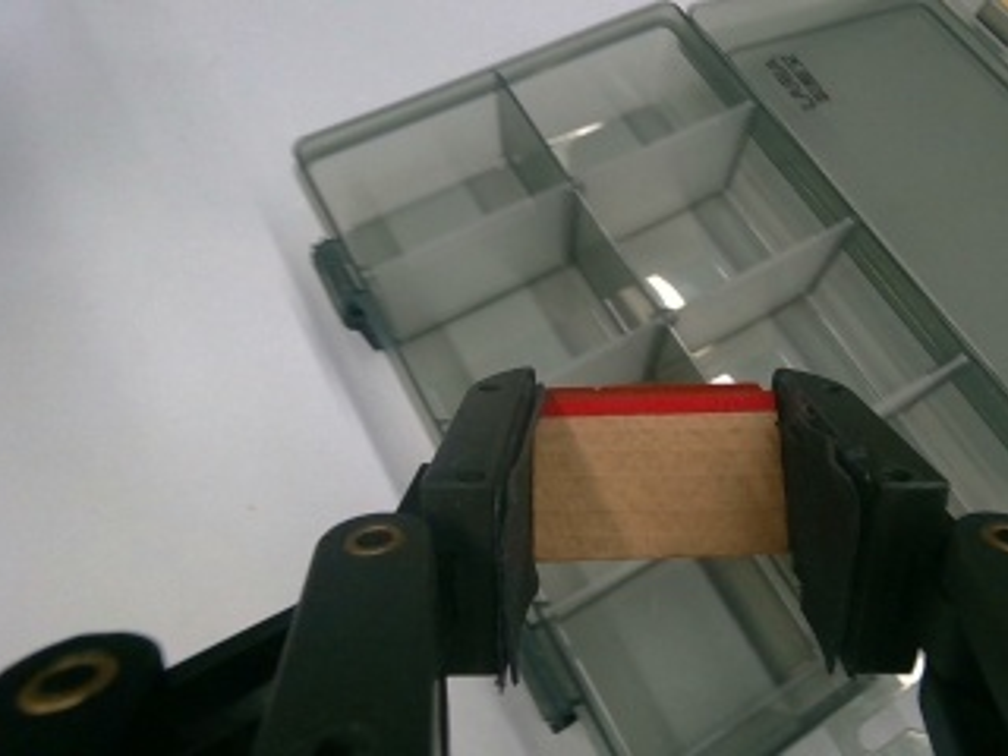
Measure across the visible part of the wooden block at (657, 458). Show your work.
True span ≈ 2.0 cm
Opposite edges: (656, 390), (660, 556)
Span in the image = √((660 − 656)² + (556 − 390)²) = 166 px
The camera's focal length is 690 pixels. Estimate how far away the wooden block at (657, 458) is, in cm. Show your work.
Distance = focal length × true span / span in the image = 690 × 2.0 / 166 = 8.3 cm
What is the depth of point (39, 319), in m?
0.212
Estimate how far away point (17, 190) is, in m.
0.229
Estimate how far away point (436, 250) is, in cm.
18.3
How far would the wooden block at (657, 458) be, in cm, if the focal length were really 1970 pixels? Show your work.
Distance = focal length × true span / span in the image = 1970 × 2.0 / 166 = 23.7 cm
